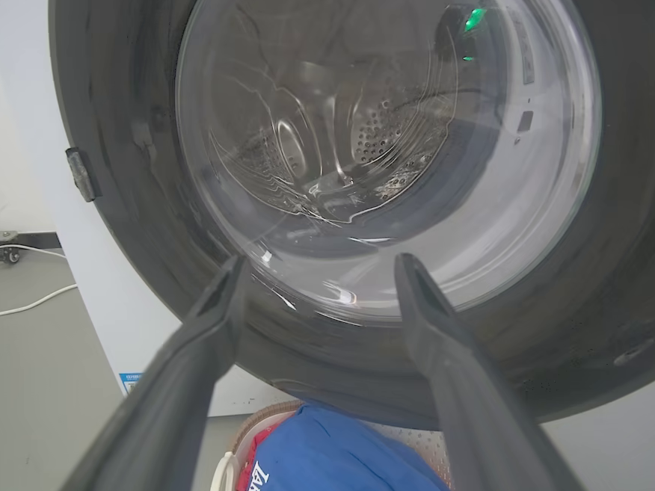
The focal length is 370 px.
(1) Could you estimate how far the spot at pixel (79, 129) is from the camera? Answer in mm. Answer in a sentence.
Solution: The estimated depth of the spot at pixel (79, 129) from the camera is 301 mm.
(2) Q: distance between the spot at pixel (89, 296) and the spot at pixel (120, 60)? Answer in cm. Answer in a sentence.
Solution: The 3D distance between the spot at pixel (89, 296) and the spot at pixel (120, 60) comes to 27.8 cm.
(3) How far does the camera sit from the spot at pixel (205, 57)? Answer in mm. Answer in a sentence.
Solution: In this image, the depth of the spot at pixel (205, 57) is roughly 332 mm.
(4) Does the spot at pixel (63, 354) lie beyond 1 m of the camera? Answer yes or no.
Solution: No.
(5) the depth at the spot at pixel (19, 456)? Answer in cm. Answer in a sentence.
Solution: From where the picture was taken, the spot at pixel (19, 456) is about 54.3 cm away.
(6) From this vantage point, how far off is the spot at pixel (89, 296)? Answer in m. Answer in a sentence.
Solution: The spot at pixel (89, 296) appears at a camera distance of 0.429 m.
